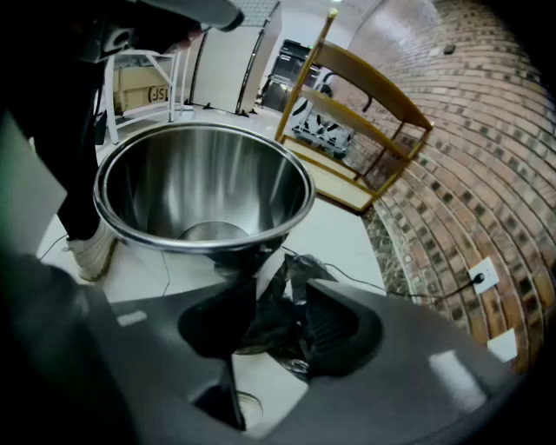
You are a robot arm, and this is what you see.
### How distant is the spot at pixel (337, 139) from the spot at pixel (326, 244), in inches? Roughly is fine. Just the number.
49

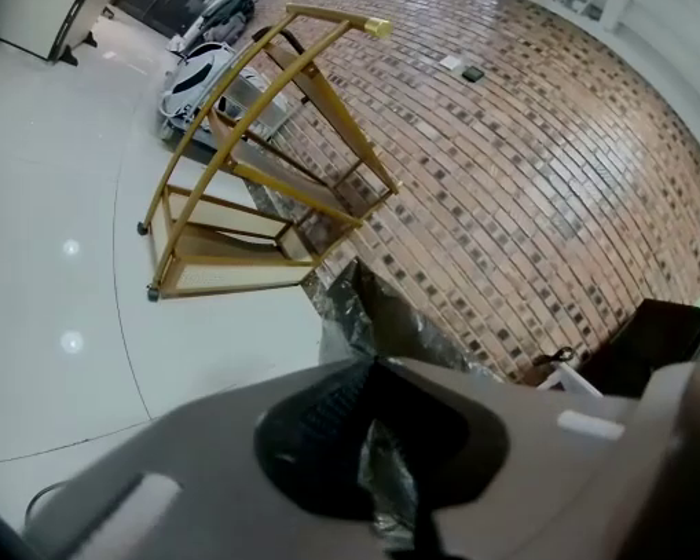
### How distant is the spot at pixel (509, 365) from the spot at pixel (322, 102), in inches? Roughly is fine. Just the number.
44

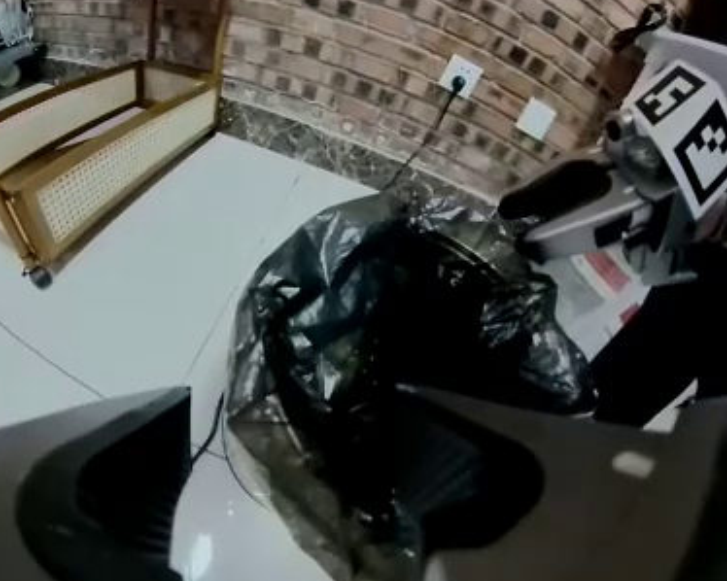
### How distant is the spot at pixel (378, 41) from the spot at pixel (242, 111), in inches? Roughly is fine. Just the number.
17

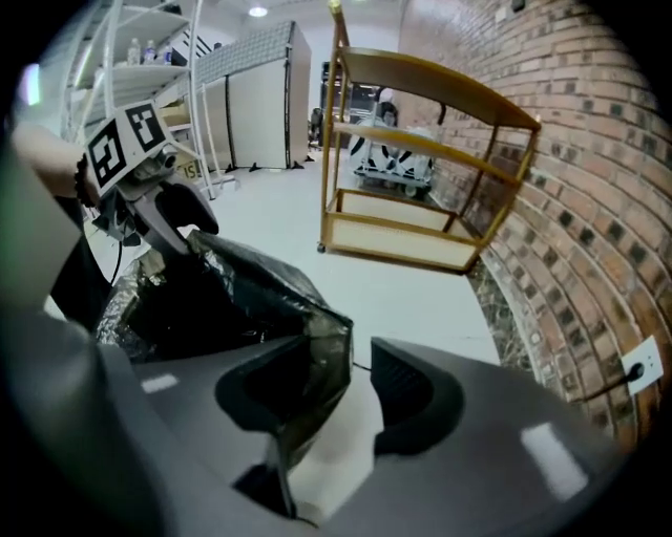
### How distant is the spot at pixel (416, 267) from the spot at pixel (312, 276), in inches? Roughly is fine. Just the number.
17

